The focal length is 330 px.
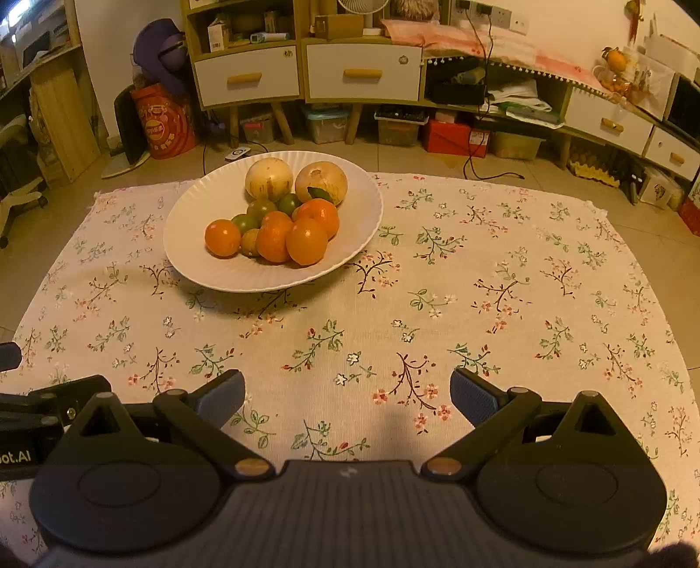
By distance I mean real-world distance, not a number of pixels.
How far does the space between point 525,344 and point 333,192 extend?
21.5 cm

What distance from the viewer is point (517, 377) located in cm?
21.6

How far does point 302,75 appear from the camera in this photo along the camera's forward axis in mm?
869

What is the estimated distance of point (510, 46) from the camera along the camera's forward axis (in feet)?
2.40

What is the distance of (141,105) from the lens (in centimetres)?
92.8

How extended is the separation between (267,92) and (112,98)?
38.92 inches

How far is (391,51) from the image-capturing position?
784 millimetres

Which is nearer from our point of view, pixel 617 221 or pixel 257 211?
pixel 257 211

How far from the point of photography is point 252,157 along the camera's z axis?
0.35 metres

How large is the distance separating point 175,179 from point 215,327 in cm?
101.7

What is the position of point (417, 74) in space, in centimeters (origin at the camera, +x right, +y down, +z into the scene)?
(22.2, -70.8, 83.8)

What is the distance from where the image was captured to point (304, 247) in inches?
9.69

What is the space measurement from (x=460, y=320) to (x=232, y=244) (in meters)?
0.20

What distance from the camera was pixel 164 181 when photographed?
3.322 ft

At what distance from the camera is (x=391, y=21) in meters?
0.80

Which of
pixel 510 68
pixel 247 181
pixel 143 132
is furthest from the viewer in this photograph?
pixel 143 132

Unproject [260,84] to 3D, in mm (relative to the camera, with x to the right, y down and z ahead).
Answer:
(-290, -709, 889)

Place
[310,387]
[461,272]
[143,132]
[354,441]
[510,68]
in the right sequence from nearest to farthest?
[354,441]
[310,387]
[461,272]
[510,68]
[143,132]

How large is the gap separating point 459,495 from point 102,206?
0.54m

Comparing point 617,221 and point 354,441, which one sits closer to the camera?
point 354,441

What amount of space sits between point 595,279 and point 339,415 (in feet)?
0.98

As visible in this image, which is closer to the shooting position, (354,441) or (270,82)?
(354,441)

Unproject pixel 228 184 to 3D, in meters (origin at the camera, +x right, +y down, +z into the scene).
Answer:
(-0.133, -0.126, 0.332)
